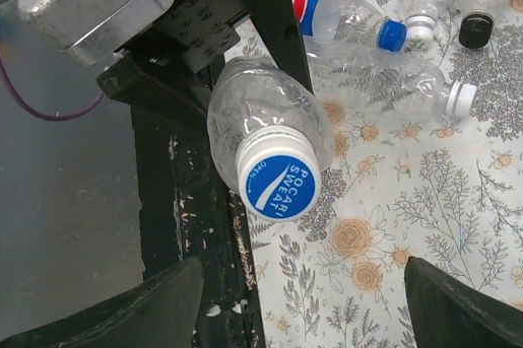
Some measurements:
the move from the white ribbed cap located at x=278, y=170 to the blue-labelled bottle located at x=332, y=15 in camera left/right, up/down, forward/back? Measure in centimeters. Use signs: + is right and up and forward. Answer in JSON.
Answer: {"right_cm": 3.7, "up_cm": 20.2, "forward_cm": 29.3}
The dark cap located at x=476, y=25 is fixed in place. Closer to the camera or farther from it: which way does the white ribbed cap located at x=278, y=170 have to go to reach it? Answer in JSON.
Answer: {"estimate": "farther"}
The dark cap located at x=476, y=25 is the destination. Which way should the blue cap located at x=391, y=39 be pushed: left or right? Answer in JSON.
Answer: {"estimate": "right"}
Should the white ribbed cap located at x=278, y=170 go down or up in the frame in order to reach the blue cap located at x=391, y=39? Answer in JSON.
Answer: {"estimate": "up"}
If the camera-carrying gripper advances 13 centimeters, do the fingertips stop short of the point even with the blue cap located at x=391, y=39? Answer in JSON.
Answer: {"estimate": true}
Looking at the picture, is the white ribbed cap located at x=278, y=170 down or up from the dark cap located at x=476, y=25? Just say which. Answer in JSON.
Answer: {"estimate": "down"}
